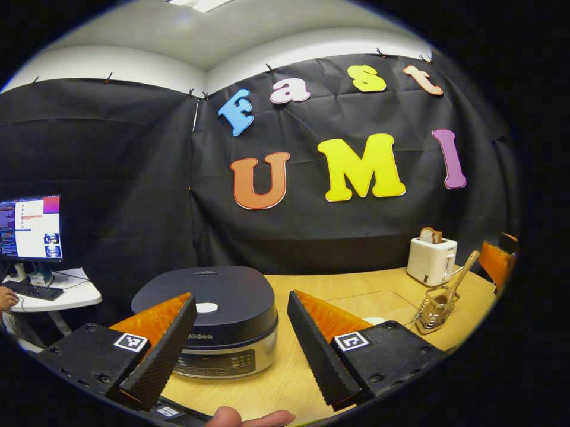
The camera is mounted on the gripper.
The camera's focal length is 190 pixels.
- the point at x=241, y=126 depth from viewpoint: 893 millimeters
- the point at x=348, y=116 to the point at x=241, y=126 straight line: 550 millimeters
- direct distance the point at x=120, y=229–the point at x=282, y=241: 789 millimeters
- distance between the point at x=207, y=137 and the point at x=325, y=193: 768 millimeters
- camera-nearest of the point at x=348, y=116 and the point at x=207, y=137: the point at x=348, y=116
- range to the point at x=94, y=141: 487 millimeters
- the point at x=120, y=229 depth (from camera): 657 millimeters
- the point at x=282, y=241 distance to camera: 776 millimeters
